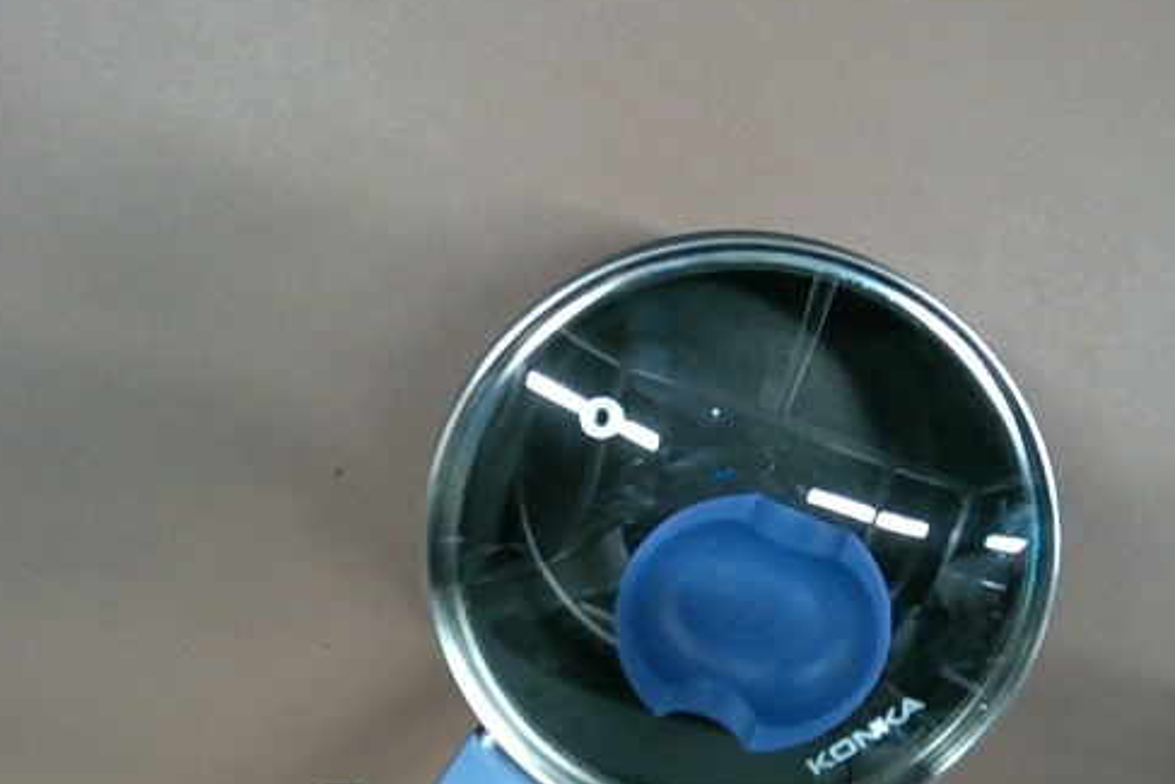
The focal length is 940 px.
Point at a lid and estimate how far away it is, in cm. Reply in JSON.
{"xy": [741, 502], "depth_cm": 20.8}
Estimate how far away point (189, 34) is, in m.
0.30
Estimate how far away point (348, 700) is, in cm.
35.3
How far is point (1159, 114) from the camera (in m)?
0.31
